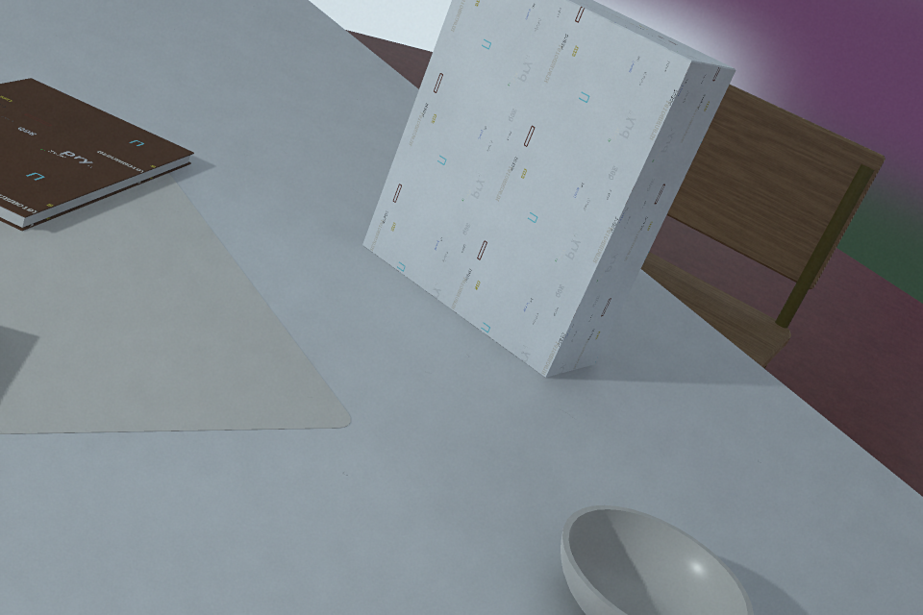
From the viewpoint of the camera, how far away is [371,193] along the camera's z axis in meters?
0.862

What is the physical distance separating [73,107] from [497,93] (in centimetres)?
30.9

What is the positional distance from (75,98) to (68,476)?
0.431 m

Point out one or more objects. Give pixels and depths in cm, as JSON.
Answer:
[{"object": "box", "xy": [542, 169], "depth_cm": 65.8}]

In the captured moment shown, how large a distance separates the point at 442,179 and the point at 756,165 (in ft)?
5.302

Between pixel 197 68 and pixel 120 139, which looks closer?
pixel 120 139

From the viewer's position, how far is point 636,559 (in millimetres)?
507

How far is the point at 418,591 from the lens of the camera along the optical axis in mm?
443

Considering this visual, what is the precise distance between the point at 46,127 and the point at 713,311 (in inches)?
64.09

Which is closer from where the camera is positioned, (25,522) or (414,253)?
(25,522)

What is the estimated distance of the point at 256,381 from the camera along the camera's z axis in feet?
1.778

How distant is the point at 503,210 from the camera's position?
67.9cm

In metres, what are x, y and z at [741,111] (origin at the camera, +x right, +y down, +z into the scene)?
(0.567, -0.396, 2.182)

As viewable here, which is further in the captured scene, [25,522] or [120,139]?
[120,139]

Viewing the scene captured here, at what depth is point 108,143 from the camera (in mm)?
724

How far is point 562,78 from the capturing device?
64.3 cm

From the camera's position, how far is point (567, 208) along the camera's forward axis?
0.650 meters

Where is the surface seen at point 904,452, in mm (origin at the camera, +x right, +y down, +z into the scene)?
(1297, 424, 3162)
